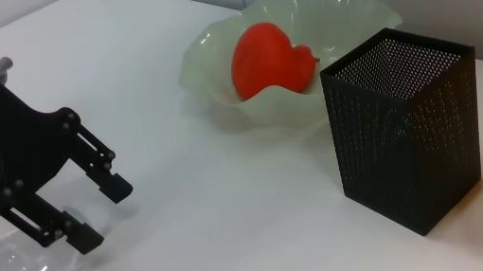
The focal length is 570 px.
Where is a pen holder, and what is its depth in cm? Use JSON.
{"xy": [406, 146], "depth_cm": 35.2}
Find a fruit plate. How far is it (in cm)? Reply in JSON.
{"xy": [326, 21], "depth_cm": 62.5}
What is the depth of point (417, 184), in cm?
36.4
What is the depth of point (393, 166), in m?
0.371
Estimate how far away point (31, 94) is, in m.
0.721
